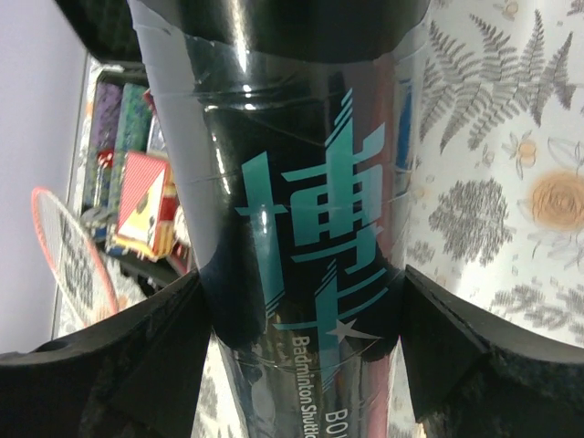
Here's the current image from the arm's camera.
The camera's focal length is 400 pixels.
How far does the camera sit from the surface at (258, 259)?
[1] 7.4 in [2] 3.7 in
[2]
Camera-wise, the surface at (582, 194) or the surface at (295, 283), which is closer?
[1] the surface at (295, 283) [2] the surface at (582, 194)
[1]
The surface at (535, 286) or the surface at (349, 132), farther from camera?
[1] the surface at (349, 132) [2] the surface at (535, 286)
[2]
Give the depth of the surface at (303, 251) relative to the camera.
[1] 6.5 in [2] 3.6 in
[2]
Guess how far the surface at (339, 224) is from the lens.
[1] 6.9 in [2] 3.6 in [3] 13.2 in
[2]
